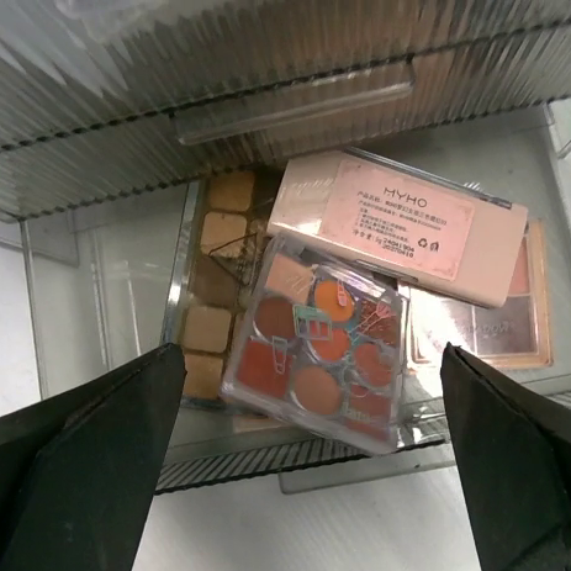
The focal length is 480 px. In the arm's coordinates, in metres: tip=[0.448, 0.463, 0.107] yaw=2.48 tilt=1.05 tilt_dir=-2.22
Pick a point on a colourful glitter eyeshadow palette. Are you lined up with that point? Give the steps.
Colourful glitter eyeshadow palette: at (316, 360)
Going straight down, the gripper lands at: (318, 362)
Error right in the picture ≈ -0.001 m
Error up in the picture ≈ 0.001 m
Picture right, in the arm's axes = (cos(yaw), sin(yaw)) = (cos(2.48), sin(2.48)) = (-0.789, 0.614)
Picture up, in the arm's axes = (-sin(yaw), cos(yaw)) = (-0.614, -0.789)
Move = error right * picture right + error up * picture up = -0.001 * (-0.789, 0.614) + 0.001 * (-0.614, -0.789) = (0.000, -0.001) m
Goal = tip + move = (0.448, 0.463) + (0.000, -0.001) = (0.448, 0.462) m
Length of the move = sqrt(0.000^2 + (-0.001)^2) = 0.001 m
Lined up (within 0.02 m)? 0.001 < 0.02, so yes
